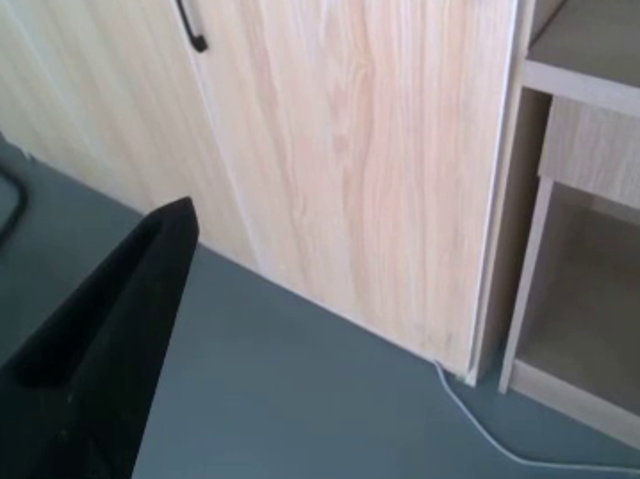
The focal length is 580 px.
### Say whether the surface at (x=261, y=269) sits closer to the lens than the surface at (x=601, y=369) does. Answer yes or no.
no

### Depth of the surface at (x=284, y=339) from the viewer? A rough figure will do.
1163 mm

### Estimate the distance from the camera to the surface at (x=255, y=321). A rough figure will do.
1195 mm

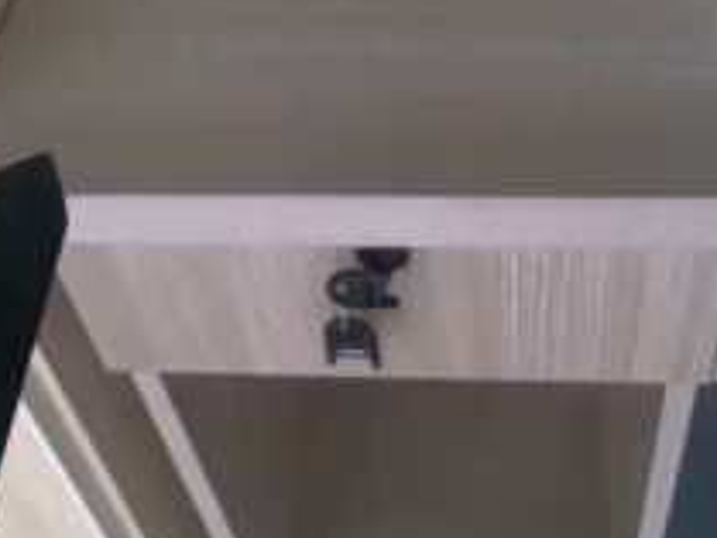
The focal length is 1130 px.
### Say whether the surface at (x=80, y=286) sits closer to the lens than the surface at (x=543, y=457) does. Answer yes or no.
yes

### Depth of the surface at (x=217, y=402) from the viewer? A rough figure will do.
688 mm

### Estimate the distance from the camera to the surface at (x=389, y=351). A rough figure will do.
513 mm

